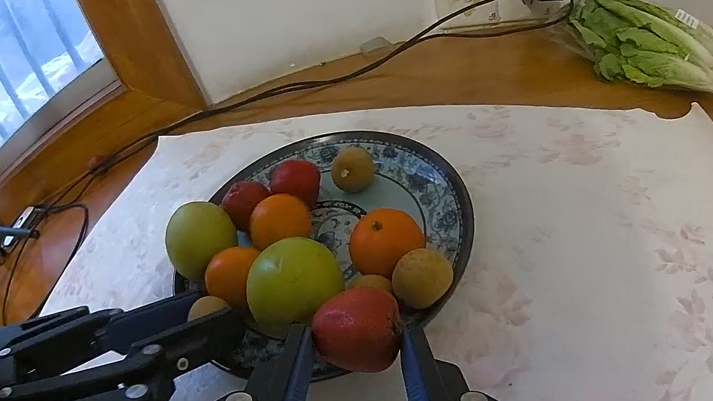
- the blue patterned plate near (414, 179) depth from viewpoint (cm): 21
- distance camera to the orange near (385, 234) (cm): 16
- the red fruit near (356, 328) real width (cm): 3
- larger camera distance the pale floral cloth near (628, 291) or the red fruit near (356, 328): pale floral cloth
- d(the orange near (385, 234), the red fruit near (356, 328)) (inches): 2
